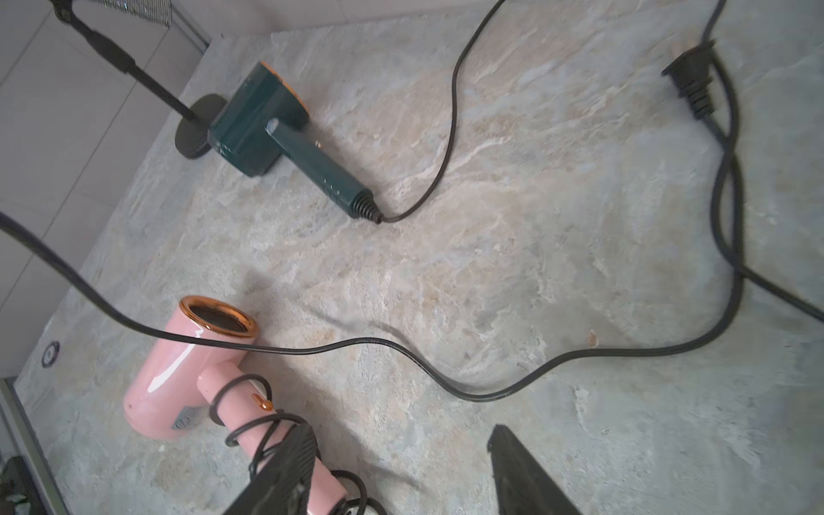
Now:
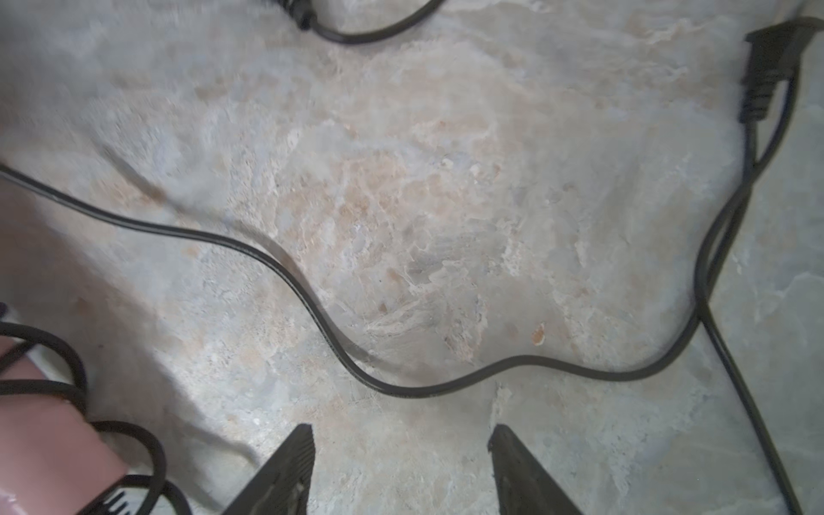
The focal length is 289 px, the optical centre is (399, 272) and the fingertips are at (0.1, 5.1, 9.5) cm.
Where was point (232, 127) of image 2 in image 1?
[357, 284]
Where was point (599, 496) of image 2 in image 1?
[726, 472]
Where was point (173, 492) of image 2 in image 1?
[375, 504]
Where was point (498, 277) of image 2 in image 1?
[540, 308]
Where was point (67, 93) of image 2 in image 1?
[287, 301]
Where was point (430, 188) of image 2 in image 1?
[472, 270]
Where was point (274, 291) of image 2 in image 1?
[399, 366]
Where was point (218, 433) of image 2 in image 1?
[389, 468]
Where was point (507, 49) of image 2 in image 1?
[491, 172]
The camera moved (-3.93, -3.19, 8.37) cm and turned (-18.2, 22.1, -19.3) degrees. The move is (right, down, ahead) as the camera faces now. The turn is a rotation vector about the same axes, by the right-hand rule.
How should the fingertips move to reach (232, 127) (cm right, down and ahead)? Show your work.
Match in image 1: (357, 284)
Lens distortion: small, but non-square pixels can throw off triangulation
Depth by eye ≈ 16.1 cm
Right of the camera ≈ -9.3 cm
Down from the camera ≈ -7.6 cm
Offset = (right, down, depth) - fingertips = (-9.3, -7.6, 16.1) - (0.1, 5.1, 9.5) = (-9.4, -12.7, 6.6) cm
Between the fingers? no
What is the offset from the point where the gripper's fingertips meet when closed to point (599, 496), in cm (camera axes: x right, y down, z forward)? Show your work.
Match in image 1: (726, 472)
Lens distortion: small
With the camera's turn undone = (726, 472) rotated by (18.2, -22.1, 19.3) degrees = (479, 377)
Parallax in x = 479 - 599 = -120 px
Pixels from centre = 479 - 399 = 80 px
Depth = (focal length × move right - pixels from centre × move ahead) / parallax = (289 × (-3.93) - 80 × 8.37) / (-120) = (-1135.77 - 669.6) / (-120) = -1805.37 / (-120) = 15.0 cm
Right of the camera ≈ 10.4 cm
Down from the camera ≈ 10.8 cm
Offset = (right, down, depth) - fingertips = (10.4, 10.8, 15.0) - (0.1, 5.1, 9.5) = (10.3, 5.7, 5.5) cm
Between the fingers? no
